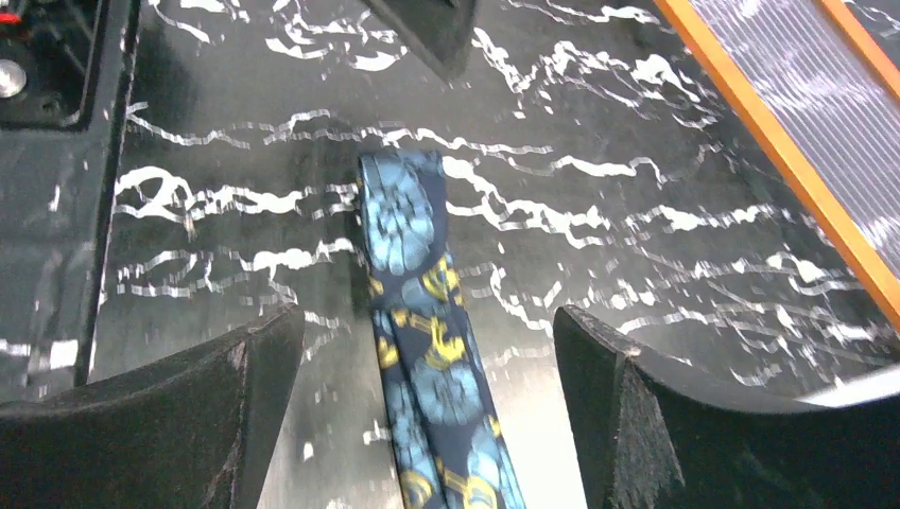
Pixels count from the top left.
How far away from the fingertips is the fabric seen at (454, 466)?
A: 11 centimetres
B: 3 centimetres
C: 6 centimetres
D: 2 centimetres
A: 11 centimetres
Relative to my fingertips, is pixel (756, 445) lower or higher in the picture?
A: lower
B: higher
A: lower
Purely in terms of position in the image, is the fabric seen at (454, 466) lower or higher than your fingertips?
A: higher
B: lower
B: lower
